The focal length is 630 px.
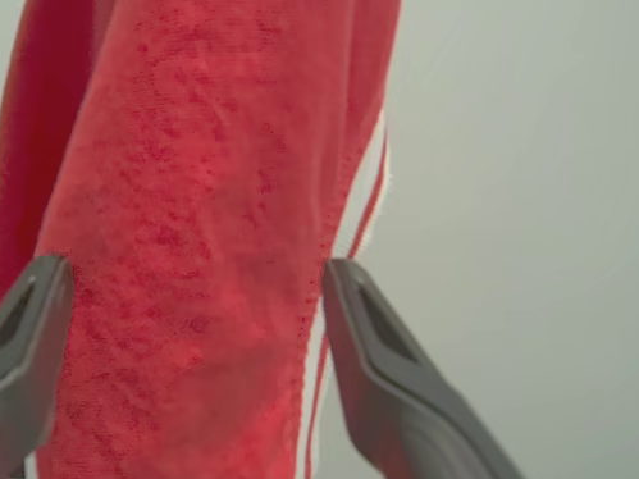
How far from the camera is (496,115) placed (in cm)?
63.9

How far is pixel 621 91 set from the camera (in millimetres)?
614

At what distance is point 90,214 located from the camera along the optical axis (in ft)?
0.359

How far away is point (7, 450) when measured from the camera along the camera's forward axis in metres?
0.076

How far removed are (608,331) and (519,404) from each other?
0.112 m

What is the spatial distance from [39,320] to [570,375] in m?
0.670

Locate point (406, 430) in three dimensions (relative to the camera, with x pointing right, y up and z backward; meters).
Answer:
(0.010, -0.023, -0.082)

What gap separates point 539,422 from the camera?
70.4 cm

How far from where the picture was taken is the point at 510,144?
0.643 m

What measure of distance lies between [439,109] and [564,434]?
0.350 metres

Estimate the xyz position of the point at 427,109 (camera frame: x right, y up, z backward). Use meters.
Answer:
(0.101, 0.126, -0.648)

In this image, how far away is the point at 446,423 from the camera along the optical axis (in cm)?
8.2

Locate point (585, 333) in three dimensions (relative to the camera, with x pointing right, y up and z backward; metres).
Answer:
(0.248, -0.090, -0.674)

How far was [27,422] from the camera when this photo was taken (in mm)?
81

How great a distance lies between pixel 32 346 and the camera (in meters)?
0.086

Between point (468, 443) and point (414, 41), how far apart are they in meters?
0.595

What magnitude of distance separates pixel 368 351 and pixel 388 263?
604 mm
